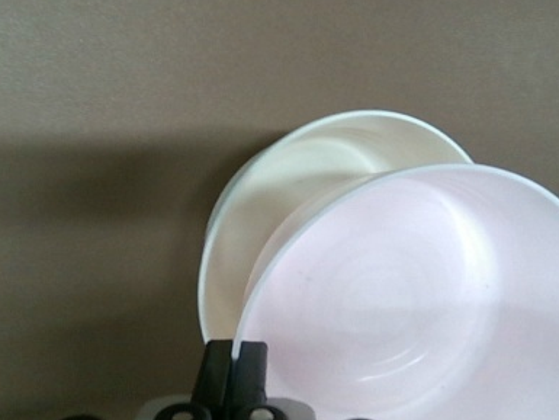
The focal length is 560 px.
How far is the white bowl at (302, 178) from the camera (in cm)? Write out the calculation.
True size ≈ 11.3 cm
Edges: (199, 278), (417, 119)
Size in pixels = √((417 − 199)² + (278 − 119)²) = 270 px
Distance from the camera = focal length × true size ÷ size in pixels = 560 × 11.3 ÷ 270 = 23.4 cm
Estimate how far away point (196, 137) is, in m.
0.22
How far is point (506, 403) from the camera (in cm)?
18.7
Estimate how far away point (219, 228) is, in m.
0.23
